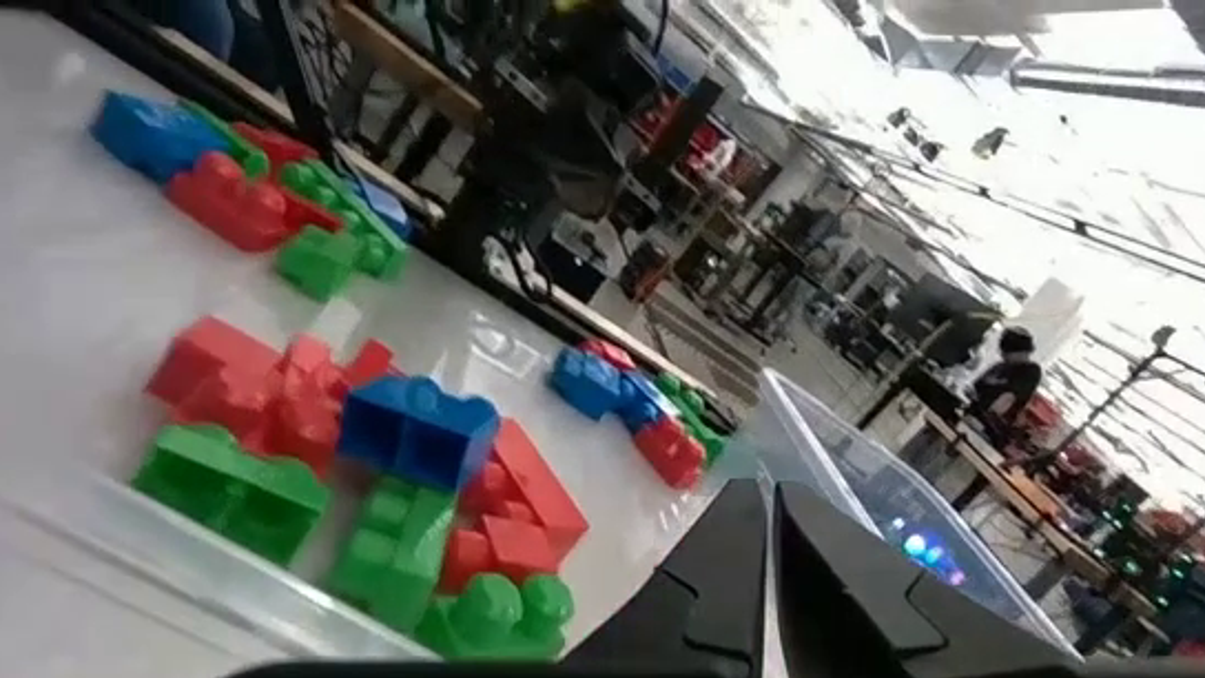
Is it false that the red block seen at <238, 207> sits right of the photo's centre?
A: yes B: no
A
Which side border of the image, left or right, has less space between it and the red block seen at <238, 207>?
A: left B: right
A
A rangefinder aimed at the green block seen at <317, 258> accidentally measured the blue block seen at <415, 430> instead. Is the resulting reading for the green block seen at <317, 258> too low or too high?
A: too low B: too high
A
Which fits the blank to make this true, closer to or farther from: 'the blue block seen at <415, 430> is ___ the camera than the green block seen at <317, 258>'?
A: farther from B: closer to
B
